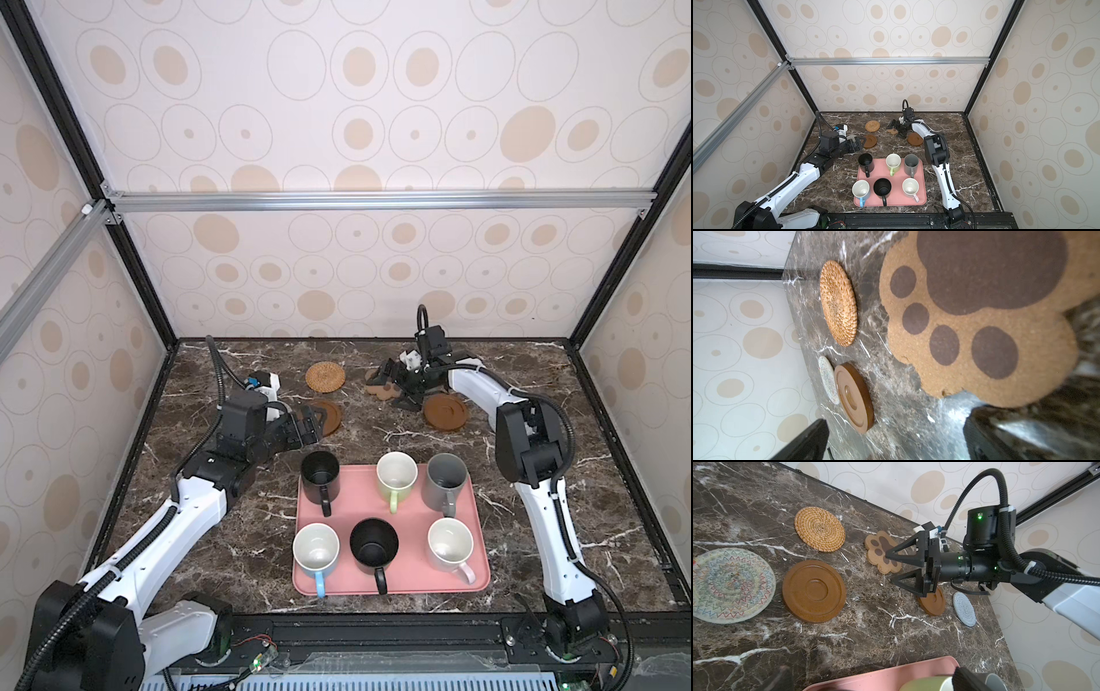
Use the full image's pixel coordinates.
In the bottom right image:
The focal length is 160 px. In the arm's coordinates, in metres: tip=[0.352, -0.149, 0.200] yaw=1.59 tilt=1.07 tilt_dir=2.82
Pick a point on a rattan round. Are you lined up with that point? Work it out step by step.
Rattan round: pixel (819, 529)
Where the gripper would land if lowered straight down: (802, 682)
Offset right in the image ~ -0.019 m, after correcting for the viewing angle (in raw pixels, the point is right of the landing spot)
Offset up in the image ~ 0.264 m
Image right, in the arm's axes = (cos(yaw), sin(yaw)) = (cos(1.59), sin(1.59)) = (-0.019, 1.000)
Image up, in the arm's axes = (-sin(yaw), cos(yaw)) = (-1.000, -0.019)
Move = offset right * image right + offset up * image up = -0.019 * (-0.019, 1.000) + 0.264 * (-1.000, -0.019) = (-0.264, -0.024) m
Target = tip + move = (0.352, -0.149) + (-0.264, -0.024) = (0.088, -0.173) m
Length of the move = sqrt((-0.264)**2 + (-0.024)**2) = 0.265 m
Lined up (within 0.02 m)? 0.265 >= 0.02, so no
